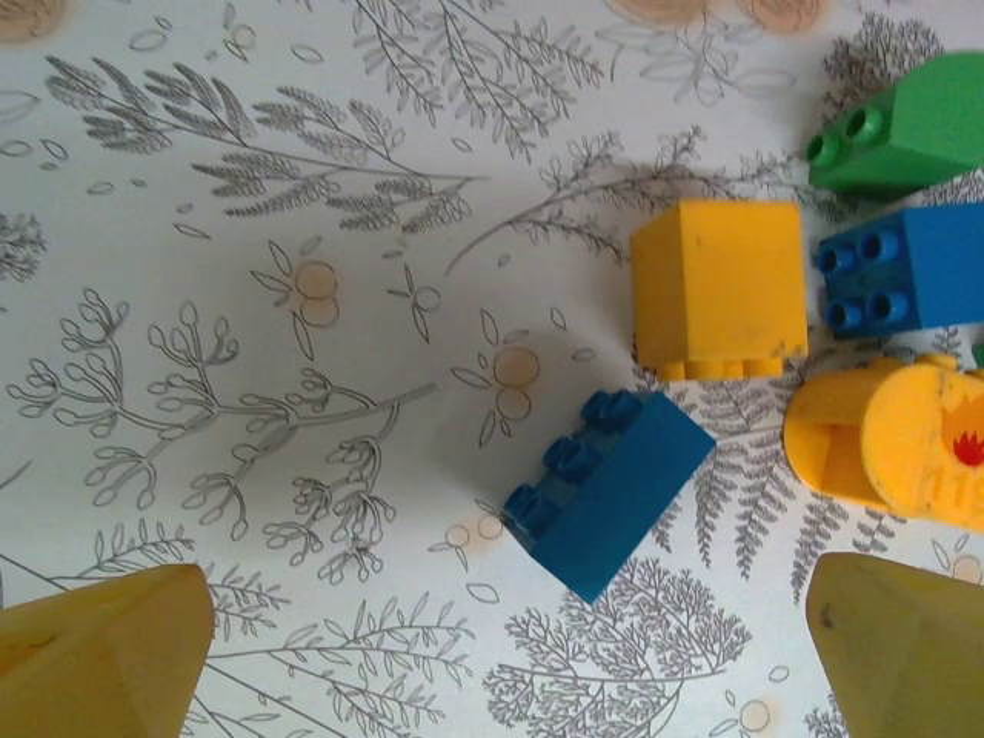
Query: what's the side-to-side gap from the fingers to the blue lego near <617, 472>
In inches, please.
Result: right by 1 in
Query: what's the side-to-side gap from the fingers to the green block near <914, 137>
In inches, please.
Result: right by 4 in
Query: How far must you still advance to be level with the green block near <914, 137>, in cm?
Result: 10 cm
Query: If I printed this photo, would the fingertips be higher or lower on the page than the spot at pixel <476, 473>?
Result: lower
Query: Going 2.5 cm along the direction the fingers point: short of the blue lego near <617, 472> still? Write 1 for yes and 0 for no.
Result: 1
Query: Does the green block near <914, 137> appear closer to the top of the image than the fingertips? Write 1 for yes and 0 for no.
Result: 1
